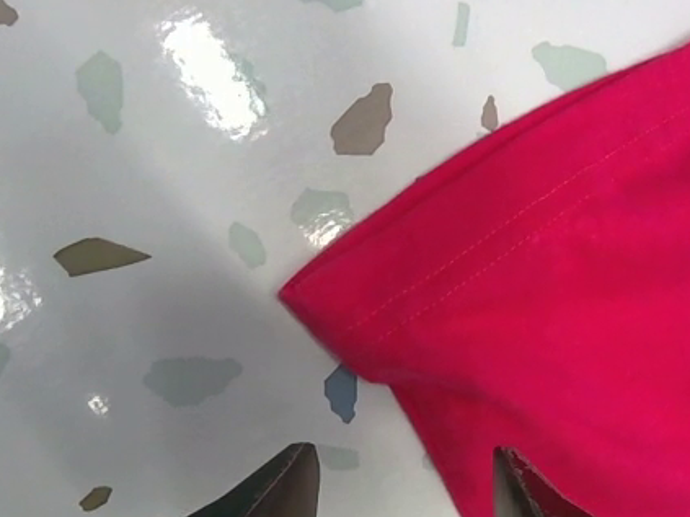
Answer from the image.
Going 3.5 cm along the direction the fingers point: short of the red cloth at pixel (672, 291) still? Yes
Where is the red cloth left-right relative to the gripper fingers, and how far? 8.2 cm right
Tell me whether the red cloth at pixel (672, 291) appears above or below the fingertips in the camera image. Above
